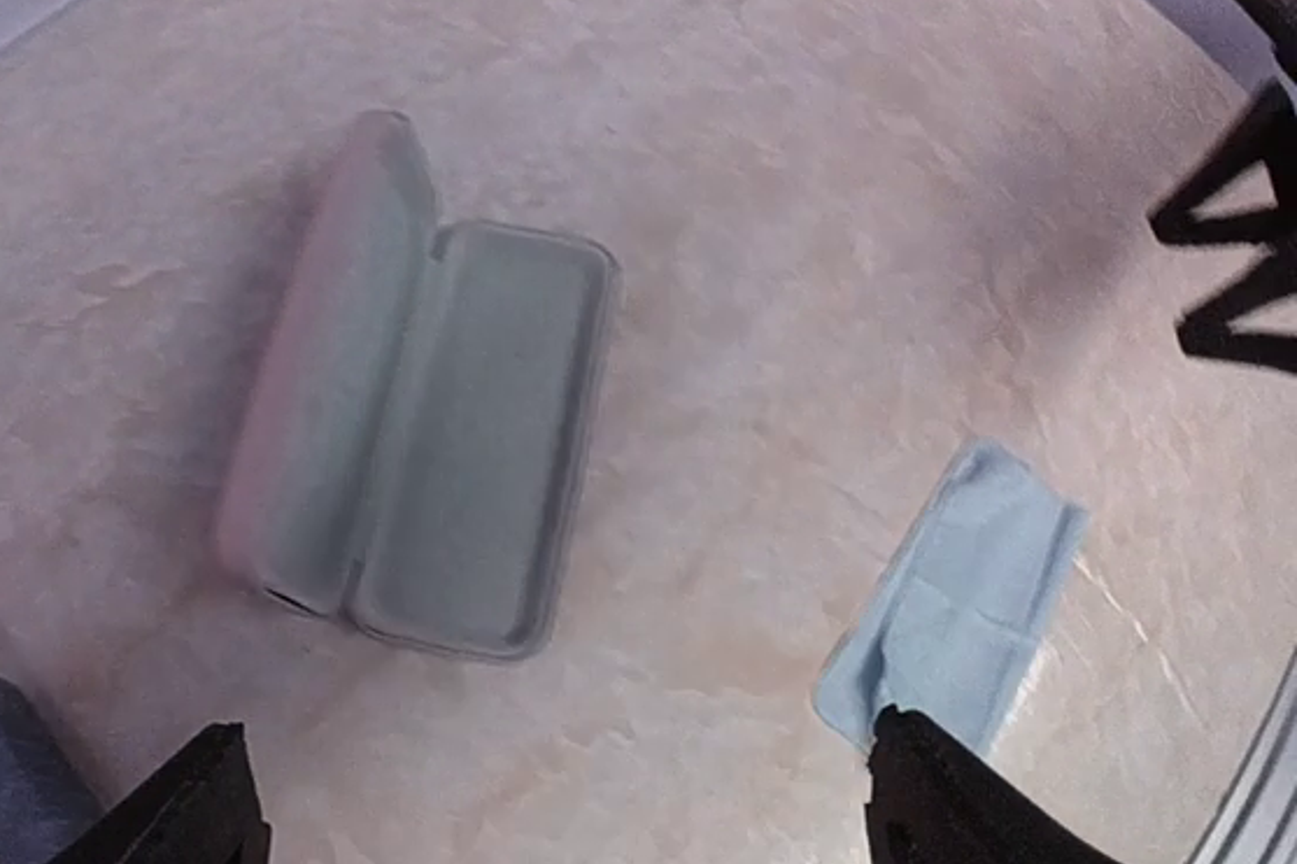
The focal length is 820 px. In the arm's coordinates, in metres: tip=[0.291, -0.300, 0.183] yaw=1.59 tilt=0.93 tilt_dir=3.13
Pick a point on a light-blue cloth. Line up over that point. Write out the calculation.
Light-blue cloth: at (948, 634)
Going straight down, the gripper lands at: (540, 758)
Offset right in the image ≈ 0.153 m
Offset up in the image ≈ 0.034 m
Image right, in the arm's axes = (cos(yaw), sin(yaw)) = (cos(1.59), sin(1.59)) = (-0.019, 1.000)
Image up, in the arm's axes = (-sin(yaw), cos(yaw)) = (-1.000, -0.019)
Move = offset right · image right + offset up · image up = 0.153 · (-0.019, 1.000) + 0.034 · (-1.000, -0.019) = (-0.037, 0.152) m
Target = tip + move = (0.291, -0.300) + (-0.037, 0.152) = (0.254, -0.148) m
Length of the move = √((-0.037)² + 0.152²) = 0.156 m
Lined up before moving (within 0.02 m)? 0.156 ≥ 0.02, so no
